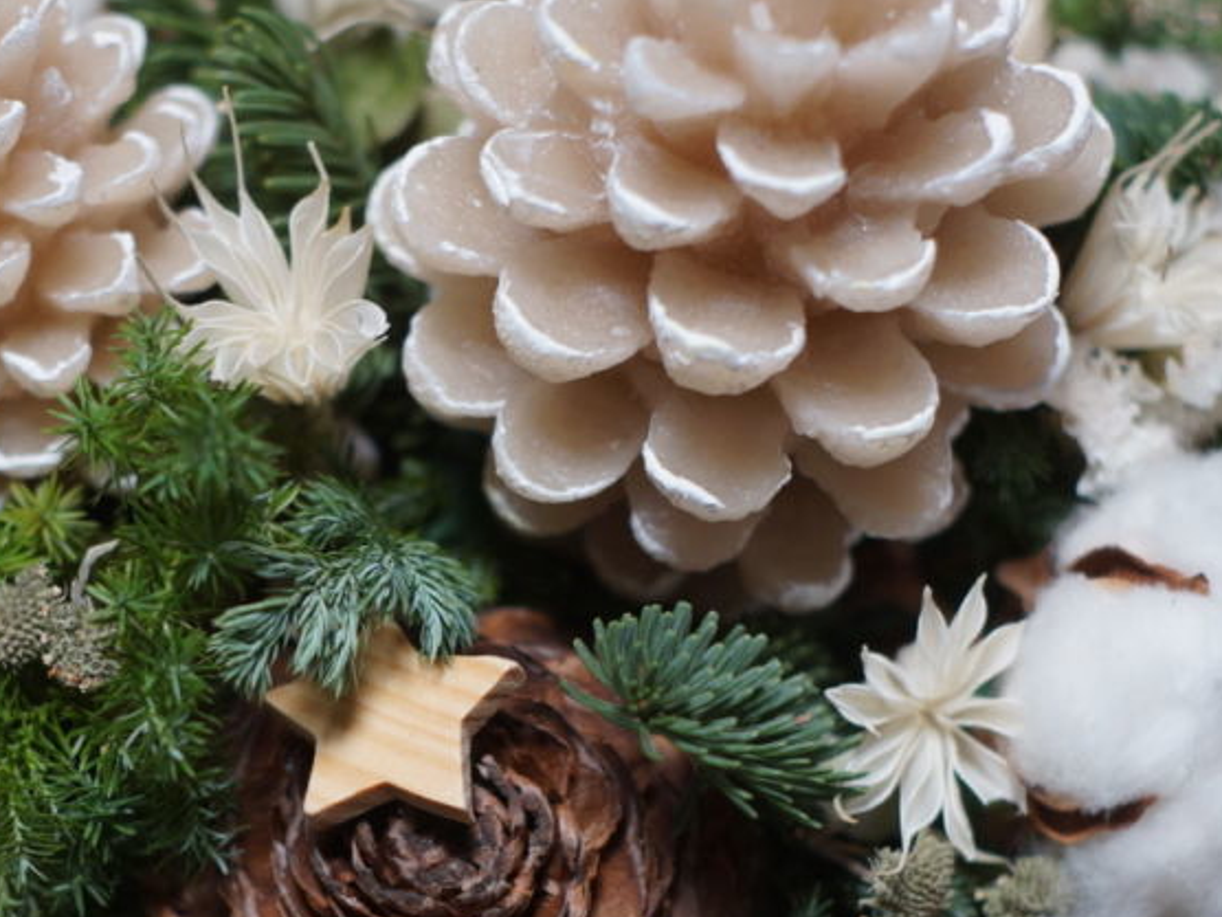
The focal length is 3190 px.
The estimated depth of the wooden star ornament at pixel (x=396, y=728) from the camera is 0.33 m.
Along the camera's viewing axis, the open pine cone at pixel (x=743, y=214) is 0.32 m out.
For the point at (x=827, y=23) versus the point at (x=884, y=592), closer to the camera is the point at (x=827, y=23).
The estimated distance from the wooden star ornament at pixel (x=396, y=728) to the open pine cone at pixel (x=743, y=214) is 0.06 m.
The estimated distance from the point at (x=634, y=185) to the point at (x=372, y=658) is 0.06 m.
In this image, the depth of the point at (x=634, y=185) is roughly 0.32 m.
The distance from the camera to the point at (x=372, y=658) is 0.33 m.
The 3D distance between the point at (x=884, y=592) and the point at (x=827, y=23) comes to 0.07 m.
